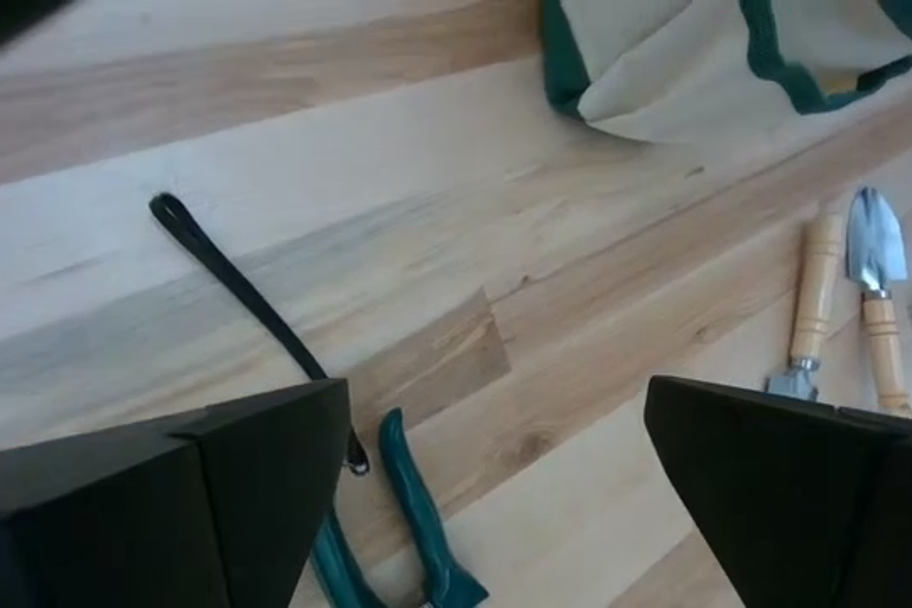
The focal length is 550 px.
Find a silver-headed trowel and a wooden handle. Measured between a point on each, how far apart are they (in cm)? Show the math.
Silver-headed trowel: pixel (875, 254), depth ≈ 37.3 cm
Wooden handle: pixel (826, 227), depth ≈ 34.2 cm
Difference across the image ≈ 5.7 cm
Depth difference = 37.3 - 34.2 = 3.1 cm
Distance = √(difference across the image² + depth difference²) = √(5.7² + 3.1²) = 6.5 cm
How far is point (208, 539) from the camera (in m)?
0.07
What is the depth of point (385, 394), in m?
0.22
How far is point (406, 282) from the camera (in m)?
0.23
